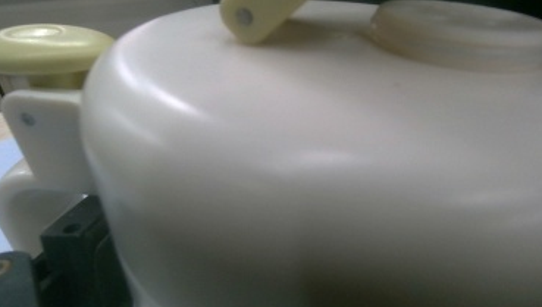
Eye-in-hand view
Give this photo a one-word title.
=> Curves
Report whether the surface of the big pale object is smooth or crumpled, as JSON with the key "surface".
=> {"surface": "smooth"}
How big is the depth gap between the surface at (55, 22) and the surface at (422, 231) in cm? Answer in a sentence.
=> The surface at (55, 22) sits 108.7 cm further back.
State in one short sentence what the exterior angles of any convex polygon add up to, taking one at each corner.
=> They add up to 360 degrees.
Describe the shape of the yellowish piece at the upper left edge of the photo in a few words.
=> Round, like a flattened dome
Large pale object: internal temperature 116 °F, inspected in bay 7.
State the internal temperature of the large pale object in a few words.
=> 116 °F
